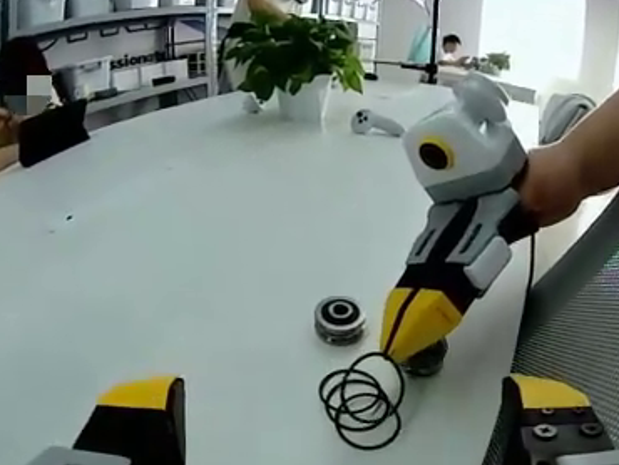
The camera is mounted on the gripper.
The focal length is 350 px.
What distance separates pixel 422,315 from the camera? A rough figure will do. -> 20 centimetres
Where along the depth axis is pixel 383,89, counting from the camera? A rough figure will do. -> 149 centimetres
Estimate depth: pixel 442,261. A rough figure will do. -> 22 centimetres
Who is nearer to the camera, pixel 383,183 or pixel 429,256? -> pixel 429,256
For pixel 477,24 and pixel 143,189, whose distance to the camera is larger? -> pixel 477,24
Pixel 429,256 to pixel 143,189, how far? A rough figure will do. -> 49 centimetres
